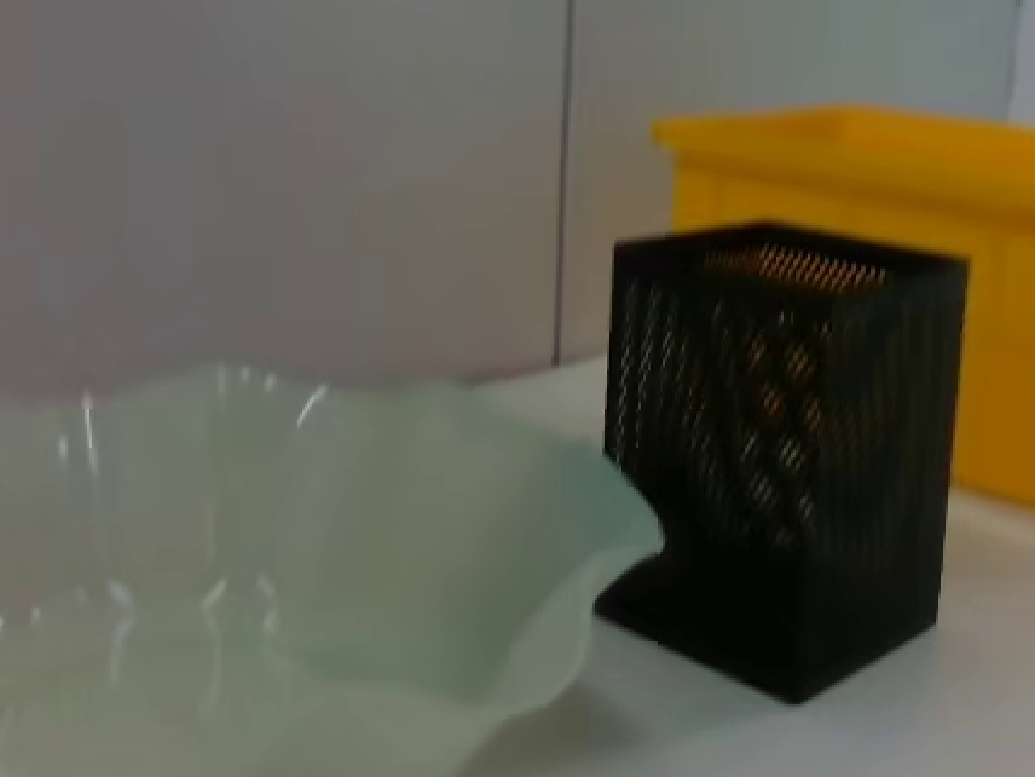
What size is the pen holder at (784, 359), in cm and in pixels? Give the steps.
Real size: about 13.4 cm
Edge pixels: (754, 683), (794, 229)
Size in the image = sqrt((794 - 754)^2 + (683 - 229)^2) = 456 px
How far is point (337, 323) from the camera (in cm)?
57.4
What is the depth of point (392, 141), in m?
0.579
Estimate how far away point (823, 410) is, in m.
0.362
